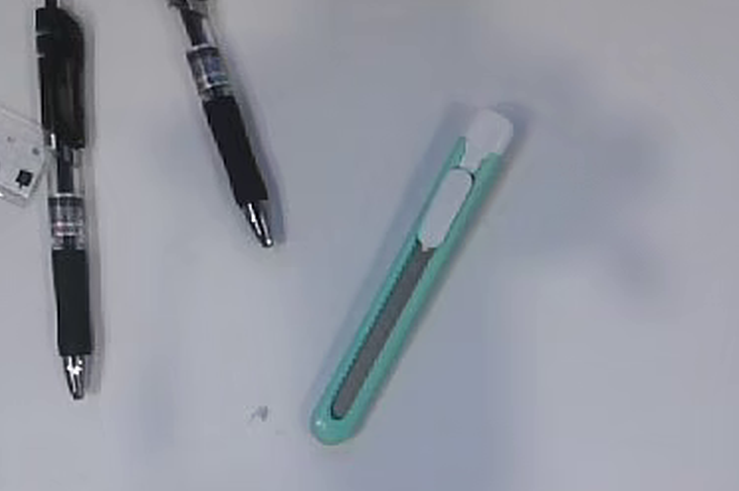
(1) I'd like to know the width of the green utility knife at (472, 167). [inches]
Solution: 0.7 inches
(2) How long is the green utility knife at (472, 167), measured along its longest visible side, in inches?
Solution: 5.0 inches
